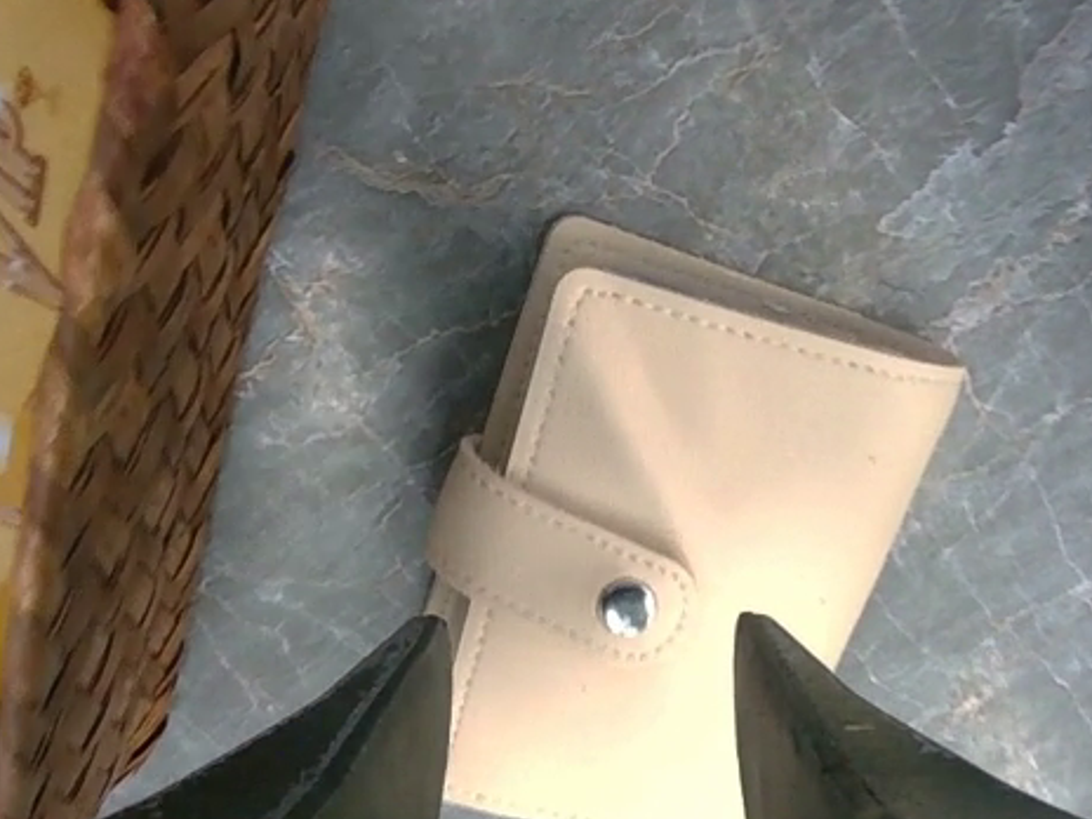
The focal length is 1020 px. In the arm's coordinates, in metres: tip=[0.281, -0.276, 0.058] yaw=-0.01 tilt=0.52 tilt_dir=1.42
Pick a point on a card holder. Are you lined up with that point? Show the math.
Card holder: pixel (678, 488)
Going straight down, the gripper lands at: (579, 574)
Error right in the picture ≈ 0.017 m
Error up in the picture ≈ 0.014 m
Picture right, in the arm's axes = (cos(yaw), sin(yaw)) = (cos(-0.01), sin(-0.01)) = (1.000, -0.010)
Picture up, in the arm's axes = (-sin(yaw), cos(yaw)) = (0.010, 1.000)
Move = error right × picture right + error up × picture up = 0.017 × (1.000, -0.010) + 0.014 × (0.010, 1.000) = (0.017, 0.014) m
Goal = tip + move = (0.281, -0.276) + (0.017, 0.014) = (0.298, -0.262) m
Distance to move = √(0.017² + 0.014²) = 0.022 m
Lined up (within 0.02 m)? 0.022 ≥ 0.02, so no
